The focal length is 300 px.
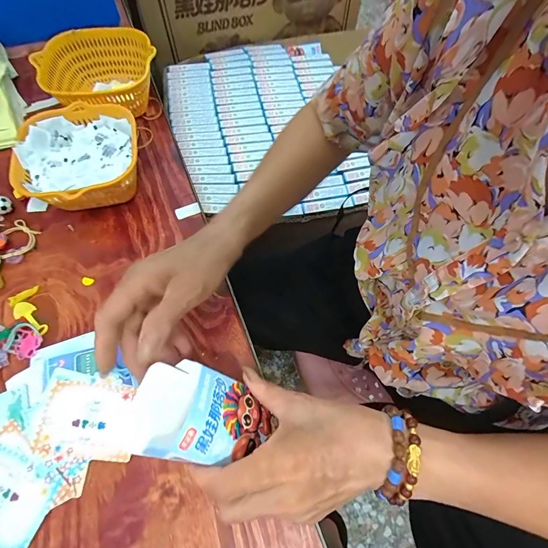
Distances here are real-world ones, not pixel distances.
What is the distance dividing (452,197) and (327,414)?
178 mm

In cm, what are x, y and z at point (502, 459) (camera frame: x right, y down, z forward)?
(15.5, 12.6, 20.6)

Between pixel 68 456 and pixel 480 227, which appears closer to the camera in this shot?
pixel 480 227

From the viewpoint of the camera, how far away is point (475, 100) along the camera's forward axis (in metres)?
0.18

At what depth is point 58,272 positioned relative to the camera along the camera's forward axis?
353mm

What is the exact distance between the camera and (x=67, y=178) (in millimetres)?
365

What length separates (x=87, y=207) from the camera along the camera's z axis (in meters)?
0.38

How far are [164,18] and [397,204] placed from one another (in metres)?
0.69

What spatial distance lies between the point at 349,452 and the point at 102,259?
333 millimetres

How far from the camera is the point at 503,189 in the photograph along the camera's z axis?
0.19m

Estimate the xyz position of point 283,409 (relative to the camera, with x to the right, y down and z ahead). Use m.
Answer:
(0.007, 0.103, 0.230)

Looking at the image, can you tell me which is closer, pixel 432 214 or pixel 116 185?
pixel 432 214

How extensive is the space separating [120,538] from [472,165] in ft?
1.30

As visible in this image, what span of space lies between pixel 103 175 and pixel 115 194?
38mm

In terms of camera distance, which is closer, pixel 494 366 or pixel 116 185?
pixel 494 366

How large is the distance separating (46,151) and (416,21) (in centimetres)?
41.8

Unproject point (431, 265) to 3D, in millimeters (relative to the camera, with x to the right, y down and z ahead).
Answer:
(125, -7, 241)

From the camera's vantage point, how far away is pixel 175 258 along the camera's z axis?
23.8 centimetres

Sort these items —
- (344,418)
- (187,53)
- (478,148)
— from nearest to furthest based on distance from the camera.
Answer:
(478,148), (344,418), (187,53)

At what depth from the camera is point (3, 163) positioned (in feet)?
1.38

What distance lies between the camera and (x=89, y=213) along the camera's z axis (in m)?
0.39

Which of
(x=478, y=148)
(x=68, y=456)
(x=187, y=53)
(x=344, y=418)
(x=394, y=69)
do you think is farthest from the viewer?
(x=187, y=53)

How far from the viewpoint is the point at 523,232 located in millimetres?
181
